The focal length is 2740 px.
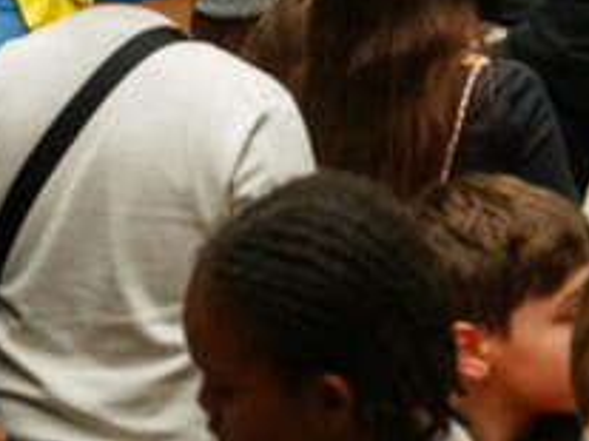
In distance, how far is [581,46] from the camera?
16.0 feet

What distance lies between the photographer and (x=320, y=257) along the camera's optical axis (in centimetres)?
275

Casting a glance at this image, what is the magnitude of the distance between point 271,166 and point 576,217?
0.41 m

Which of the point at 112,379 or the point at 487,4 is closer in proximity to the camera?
the point at 112,379

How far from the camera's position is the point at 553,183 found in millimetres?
4332

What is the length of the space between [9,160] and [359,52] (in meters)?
0.78

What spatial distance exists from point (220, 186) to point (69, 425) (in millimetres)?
377

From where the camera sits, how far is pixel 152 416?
3586mm

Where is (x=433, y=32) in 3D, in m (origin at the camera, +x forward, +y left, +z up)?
(4.21, -0.21, 0.29)

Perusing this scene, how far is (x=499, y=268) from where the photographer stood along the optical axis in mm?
3510

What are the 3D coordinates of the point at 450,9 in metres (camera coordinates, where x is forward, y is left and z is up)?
(4.28, -0.24, 0.33)

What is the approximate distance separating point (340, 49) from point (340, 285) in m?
1.52

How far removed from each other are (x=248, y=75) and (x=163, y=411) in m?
0.45

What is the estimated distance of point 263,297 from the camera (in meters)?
2.72

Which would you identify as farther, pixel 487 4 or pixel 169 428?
pixel 487 4

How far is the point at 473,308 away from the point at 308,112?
82 cm

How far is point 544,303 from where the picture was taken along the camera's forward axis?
3.52 meters

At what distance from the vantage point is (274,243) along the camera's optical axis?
2.77 metres

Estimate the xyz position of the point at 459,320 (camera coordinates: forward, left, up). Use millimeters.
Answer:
(3499, -210, -127)

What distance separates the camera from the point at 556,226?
3.53 metres
